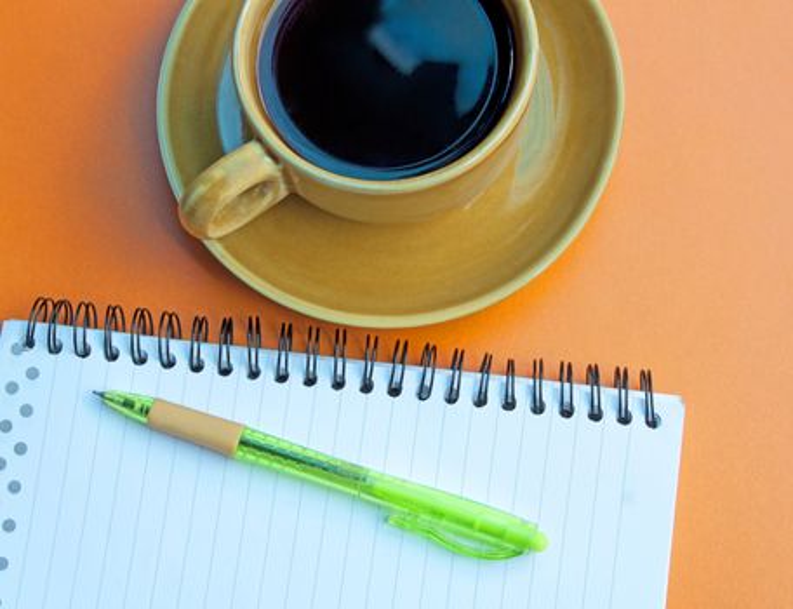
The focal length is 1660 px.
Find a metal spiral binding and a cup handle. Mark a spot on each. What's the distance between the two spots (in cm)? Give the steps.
Metal spiral binding: pixel (339, 354), depth ~ 50.3 cm
Cup handle: pixel (232, 192), depth ~ 45.2 cm
Offset across the image ~ 5.3 cm
Depth offset = 50.3 - 45.2 = 5.1 cm
Total distance = sqrt(offset across the image**2 + depth offset**2) = sqrt(5.3**2 + 5.1**2) = 7.4 cm
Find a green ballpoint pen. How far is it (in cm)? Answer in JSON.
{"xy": [348, 479], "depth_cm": 49.1}
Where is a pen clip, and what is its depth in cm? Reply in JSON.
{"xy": [453, 538], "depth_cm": 49.0}
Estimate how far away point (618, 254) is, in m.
0.518
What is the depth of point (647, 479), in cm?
49.0
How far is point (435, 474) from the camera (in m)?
0.494
